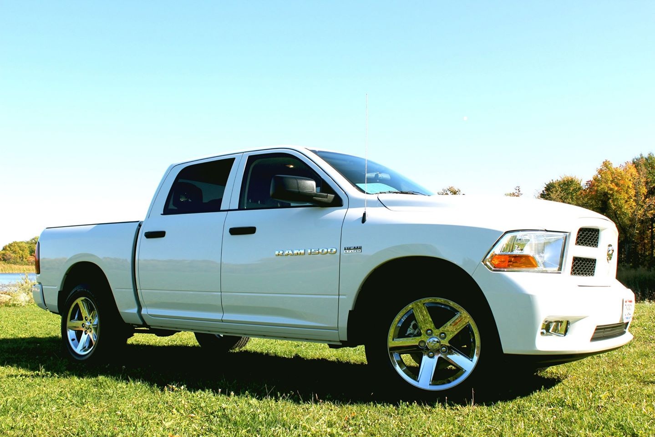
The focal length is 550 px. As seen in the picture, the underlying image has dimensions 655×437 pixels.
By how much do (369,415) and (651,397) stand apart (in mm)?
2021

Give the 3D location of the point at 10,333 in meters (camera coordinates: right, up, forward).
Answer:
(-5.32, -1.94, 9.16)

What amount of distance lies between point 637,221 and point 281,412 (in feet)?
199

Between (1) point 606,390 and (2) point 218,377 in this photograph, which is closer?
(1) point 606,390

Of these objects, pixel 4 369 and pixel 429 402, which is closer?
pixel 429 402

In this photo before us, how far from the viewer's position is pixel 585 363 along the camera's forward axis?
5.22 m

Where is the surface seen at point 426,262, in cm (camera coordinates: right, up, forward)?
(72, -32, 398)

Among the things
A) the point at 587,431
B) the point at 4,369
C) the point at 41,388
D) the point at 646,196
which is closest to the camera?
the point at 587,431

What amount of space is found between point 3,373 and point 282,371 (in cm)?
278

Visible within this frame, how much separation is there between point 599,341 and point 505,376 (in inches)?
39.2

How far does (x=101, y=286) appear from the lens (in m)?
6.18

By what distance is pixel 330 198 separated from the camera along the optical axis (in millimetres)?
4426

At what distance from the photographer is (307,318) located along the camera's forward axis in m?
4.44

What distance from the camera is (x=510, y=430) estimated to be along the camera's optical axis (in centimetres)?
316

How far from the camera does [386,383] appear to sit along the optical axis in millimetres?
3990

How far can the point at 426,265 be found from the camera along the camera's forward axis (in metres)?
3.99

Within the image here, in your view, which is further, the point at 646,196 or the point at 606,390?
the point at 646,196

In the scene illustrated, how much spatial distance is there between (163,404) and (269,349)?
3.38 metres

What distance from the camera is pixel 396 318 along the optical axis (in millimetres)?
3988

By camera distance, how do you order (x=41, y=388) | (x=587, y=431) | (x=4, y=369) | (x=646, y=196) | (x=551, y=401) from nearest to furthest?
(x=587, y=431), (x=551, y=401), (x=41, y=388), (x=4, y=369), (x=646, y=196)

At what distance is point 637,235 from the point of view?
59.1m

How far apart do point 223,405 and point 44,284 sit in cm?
399

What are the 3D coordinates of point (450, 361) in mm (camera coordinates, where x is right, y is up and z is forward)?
(862, -1004, 3828)
